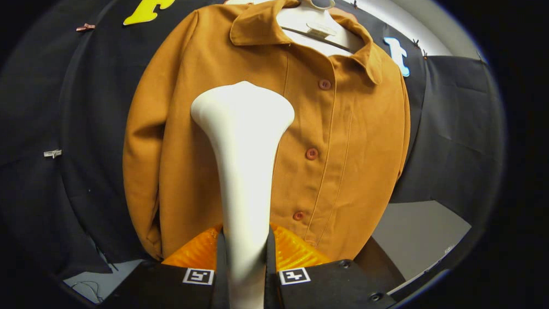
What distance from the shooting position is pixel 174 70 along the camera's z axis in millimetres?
172

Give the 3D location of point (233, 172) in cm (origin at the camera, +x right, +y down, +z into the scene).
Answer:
(-2.7, 1.4, 11.5)

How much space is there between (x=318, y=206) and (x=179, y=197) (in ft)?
0.610

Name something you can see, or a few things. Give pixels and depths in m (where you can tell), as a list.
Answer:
- mustard-brown buttoned jacket (343, 131): 0.229 m
- white garment steamer (244, 163): 0.116 m
- white hanger (316, 20)

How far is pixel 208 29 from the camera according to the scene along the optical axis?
0.166 meters

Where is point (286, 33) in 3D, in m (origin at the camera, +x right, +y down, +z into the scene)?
(0.025, -0.187, 0.192)

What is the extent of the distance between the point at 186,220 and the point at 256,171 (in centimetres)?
15.3

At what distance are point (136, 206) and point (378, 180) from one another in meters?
0.371

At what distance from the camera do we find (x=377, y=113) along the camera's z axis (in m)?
0.239

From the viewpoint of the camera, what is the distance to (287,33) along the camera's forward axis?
0.634 ft

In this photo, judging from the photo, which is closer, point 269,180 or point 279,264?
point 279,264

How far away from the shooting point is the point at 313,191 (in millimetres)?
235

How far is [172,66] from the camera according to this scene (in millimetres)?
169

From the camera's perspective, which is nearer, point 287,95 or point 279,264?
point 279,264

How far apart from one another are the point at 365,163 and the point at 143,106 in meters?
0.316

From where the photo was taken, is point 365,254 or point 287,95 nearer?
point 287,95

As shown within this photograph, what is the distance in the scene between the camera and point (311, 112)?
0.697 ft

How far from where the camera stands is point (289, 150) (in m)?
0.220
